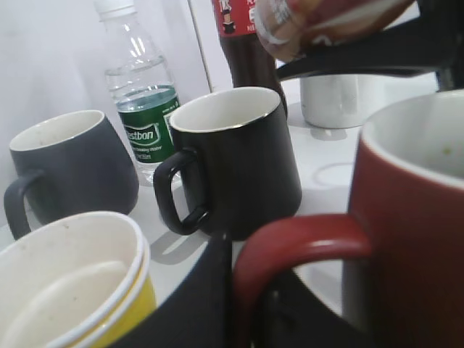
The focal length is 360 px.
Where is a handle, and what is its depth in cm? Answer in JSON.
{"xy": [288, 243], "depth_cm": 7.8}
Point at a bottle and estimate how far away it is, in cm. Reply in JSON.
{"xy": [139, 80], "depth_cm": 29.6}
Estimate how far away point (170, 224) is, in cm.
22.1
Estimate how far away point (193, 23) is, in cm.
44.2
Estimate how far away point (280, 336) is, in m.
0.064
